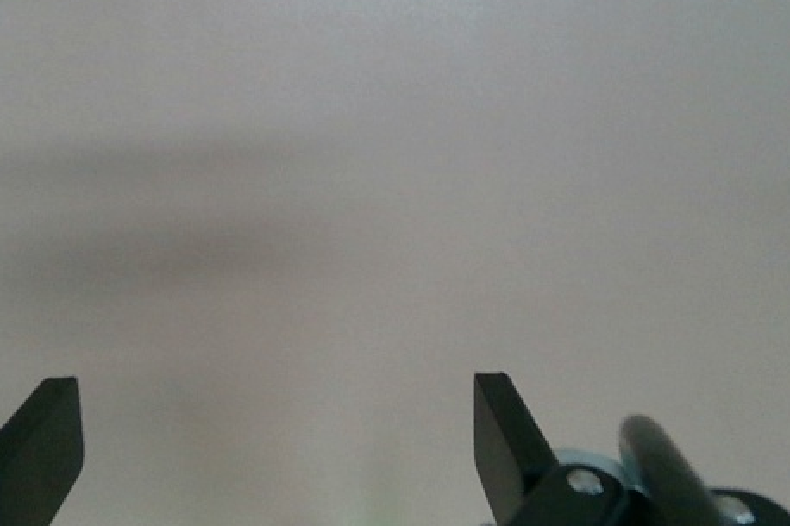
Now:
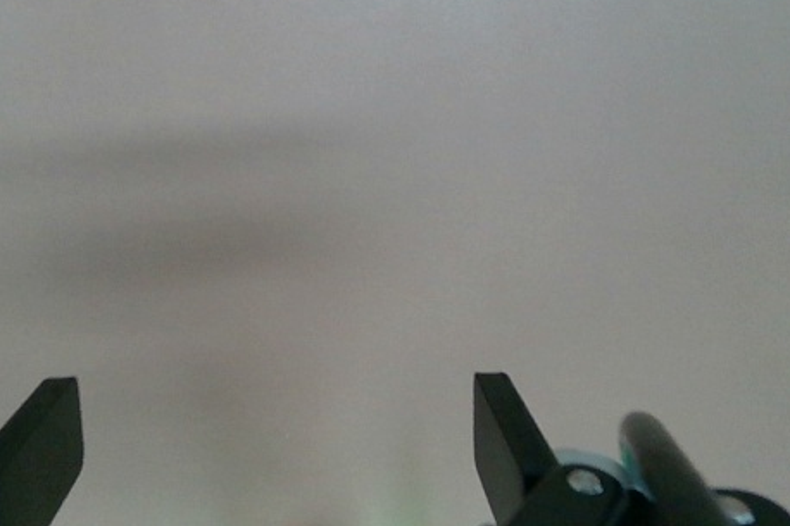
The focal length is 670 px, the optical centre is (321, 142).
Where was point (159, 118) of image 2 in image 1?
[140, 130]
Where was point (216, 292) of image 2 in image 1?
[193, 306]
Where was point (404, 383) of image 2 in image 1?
[379, 399]
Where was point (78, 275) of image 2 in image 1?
[52, 287]
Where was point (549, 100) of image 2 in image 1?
[526, 121]
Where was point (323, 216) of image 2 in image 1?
[303, 231]
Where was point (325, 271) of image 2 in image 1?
[303, 286]
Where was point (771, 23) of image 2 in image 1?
[737, 52]
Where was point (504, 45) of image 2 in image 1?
[484, 66]
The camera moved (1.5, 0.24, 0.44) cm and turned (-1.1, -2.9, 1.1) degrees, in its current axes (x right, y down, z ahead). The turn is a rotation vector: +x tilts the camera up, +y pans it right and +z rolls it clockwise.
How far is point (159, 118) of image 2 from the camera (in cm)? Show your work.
In image 1: (140, 130)
Lens distortion: small
Corrected for the turn = (140, 130) rotated by (1.1, 2.9, -1.1) degrees = (176, 120)
Disparity in x = 176 - 159 = 17 px
Pixels from centre = 176 - 321 = -145 px
Depth = (focal length · move right - pixels from centre · move ahead) / disparity = (670 · 1.5 - (-145) · 0.44) / 17 = (1005 - (-63.8)) / 17 = 1068.8 / 17 = 62.9 cm
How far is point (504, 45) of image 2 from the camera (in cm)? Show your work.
In image 1: (484, 66)
Lens distortion: small
Corrected for the turn = (484, 66) rotated by (1.1, 2.9, -1.1) degrees = (519, 48)
Disparity in x = 519 - 504 = 15 px
Pixels from centre = 519 - 321 = 198 px
Depth = (focal length · move right - pixels from centre · move ahead) / disparity = (670 · 1.5 - 198 · 0.44) / 15 = (1005 - 87.12) / 15 = 917.88 / 15 = 61.2 cm
